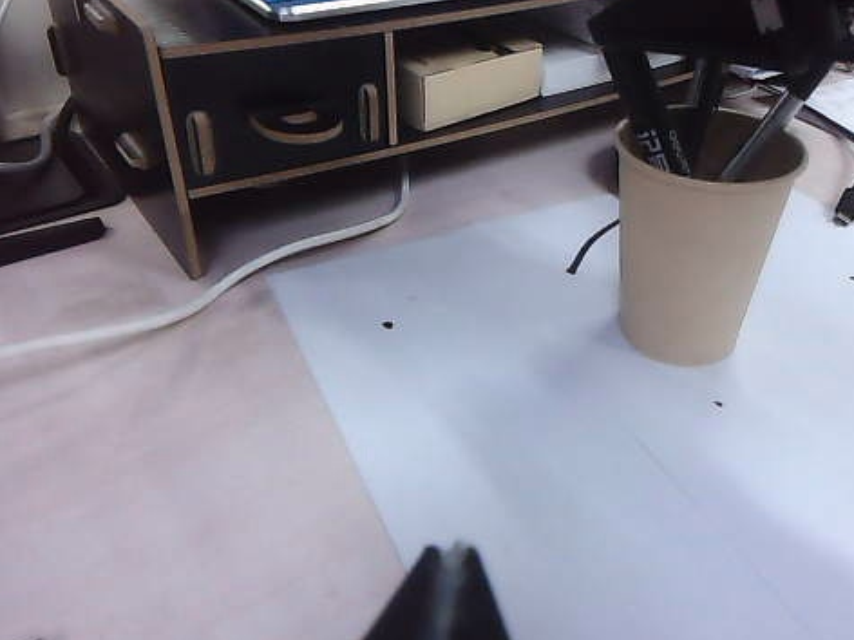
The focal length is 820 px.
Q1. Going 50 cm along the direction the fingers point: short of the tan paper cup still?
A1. No

